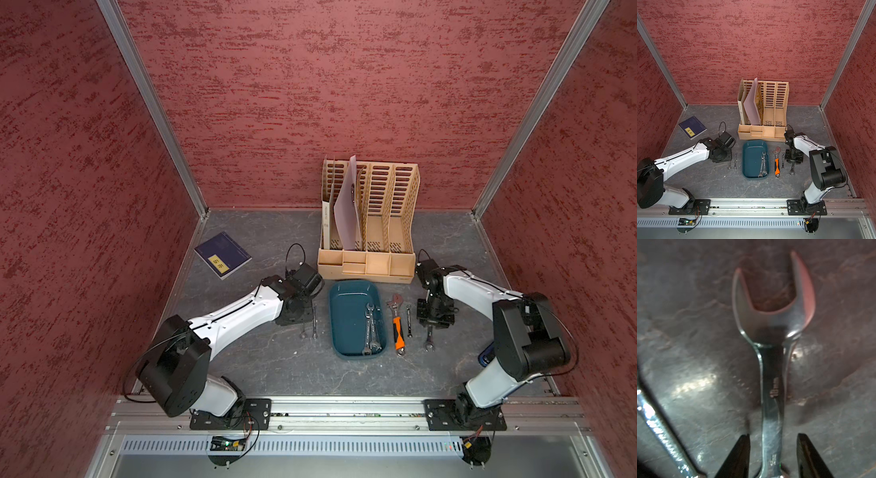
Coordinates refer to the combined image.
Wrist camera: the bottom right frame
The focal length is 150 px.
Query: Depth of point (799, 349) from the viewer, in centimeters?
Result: Roughly 8 cm
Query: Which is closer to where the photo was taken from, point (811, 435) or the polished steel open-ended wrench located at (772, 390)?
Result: The polished steel open-ended wrench located at (772, 390)
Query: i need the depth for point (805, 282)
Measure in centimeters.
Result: Roughly 6 cm
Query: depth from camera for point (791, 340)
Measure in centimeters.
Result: Roughly 7 cm
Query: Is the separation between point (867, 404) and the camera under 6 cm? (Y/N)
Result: N
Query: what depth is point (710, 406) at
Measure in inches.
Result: Roughly 4 in
